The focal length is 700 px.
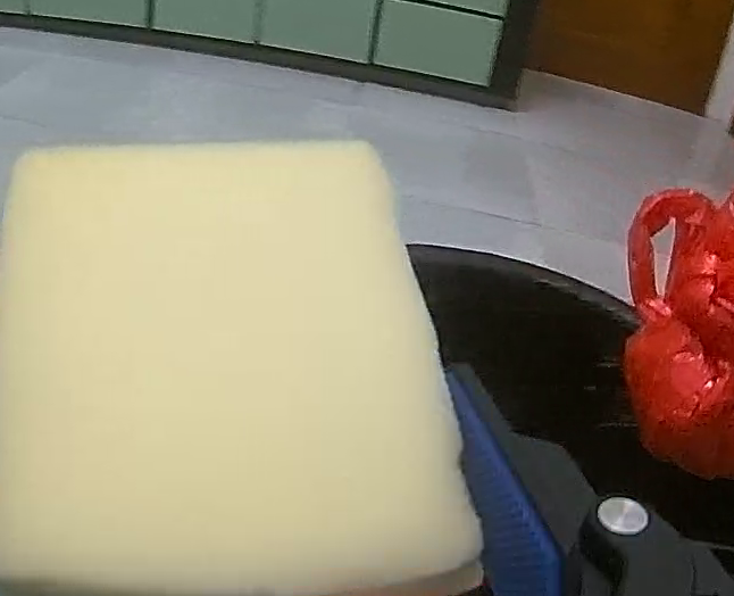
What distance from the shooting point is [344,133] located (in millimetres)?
1792

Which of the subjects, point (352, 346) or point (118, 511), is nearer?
point (118, 511)

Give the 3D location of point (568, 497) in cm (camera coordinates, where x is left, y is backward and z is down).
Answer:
(-2.6, -8.5, 2.6)

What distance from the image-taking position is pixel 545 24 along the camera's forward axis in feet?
8.072

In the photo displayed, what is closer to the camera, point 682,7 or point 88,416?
point 88,416

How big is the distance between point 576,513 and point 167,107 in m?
1.841

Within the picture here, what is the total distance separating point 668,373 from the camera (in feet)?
0.589

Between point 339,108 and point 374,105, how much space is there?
12.8cm

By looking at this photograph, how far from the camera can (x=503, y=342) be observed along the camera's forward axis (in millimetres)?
431

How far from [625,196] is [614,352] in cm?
153.3

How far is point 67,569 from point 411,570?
0.045 meters

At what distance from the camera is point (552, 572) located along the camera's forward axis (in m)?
0.073

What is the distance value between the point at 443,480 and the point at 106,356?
53 millimetres

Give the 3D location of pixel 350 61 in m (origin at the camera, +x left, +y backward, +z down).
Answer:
(0.038, -2.089, -0.729)

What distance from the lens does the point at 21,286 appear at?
4.08 inches

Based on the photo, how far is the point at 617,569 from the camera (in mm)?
73

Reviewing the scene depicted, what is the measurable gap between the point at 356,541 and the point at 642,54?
281.1 cm

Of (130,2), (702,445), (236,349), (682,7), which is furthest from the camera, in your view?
(682,7)

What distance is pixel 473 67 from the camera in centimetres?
206.0

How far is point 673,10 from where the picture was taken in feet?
7.790

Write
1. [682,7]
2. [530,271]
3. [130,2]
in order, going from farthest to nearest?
1. [682,7]
2. [130,2]
3. [530,271]

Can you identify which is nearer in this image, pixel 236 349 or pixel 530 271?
pixel 236 349

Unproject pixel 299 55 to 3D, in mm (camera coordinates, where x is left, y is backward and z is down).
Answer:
(199, -2092, -758)
